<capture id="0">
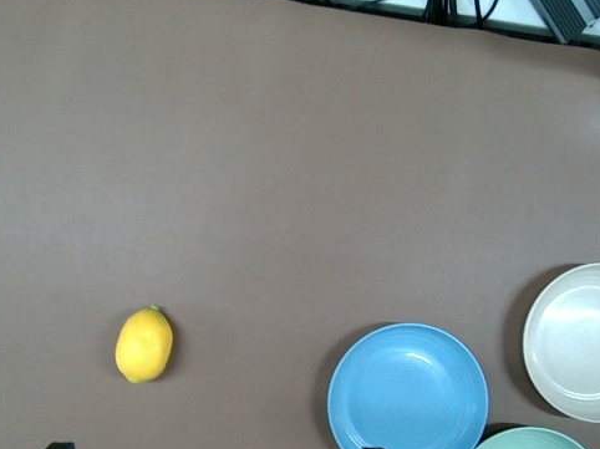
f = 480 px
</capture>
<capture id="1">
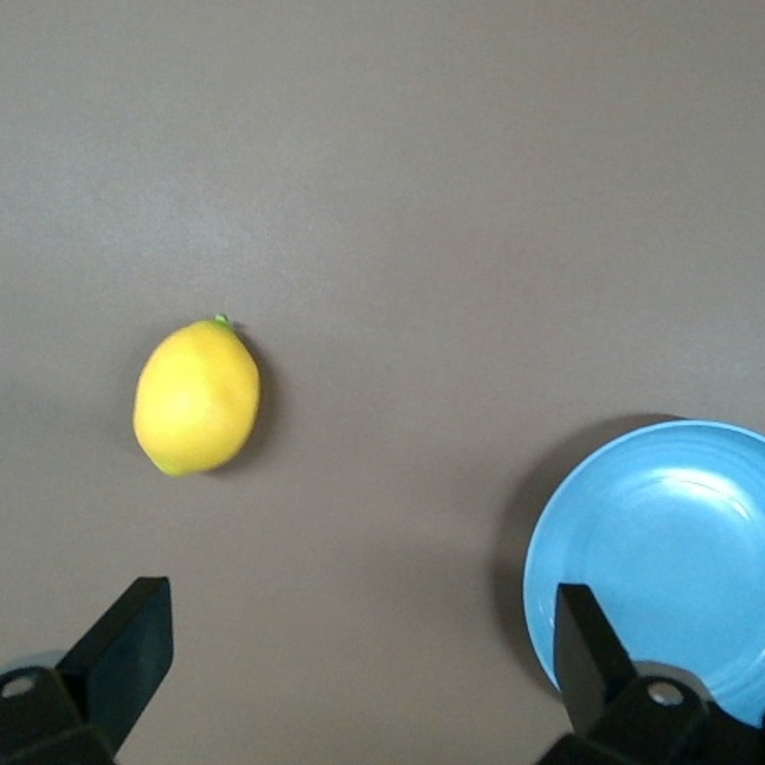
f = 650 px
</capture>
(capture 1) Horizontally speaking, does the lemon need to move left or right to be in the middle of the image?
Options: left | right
right
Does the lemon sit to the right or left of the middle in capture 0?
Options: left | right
left
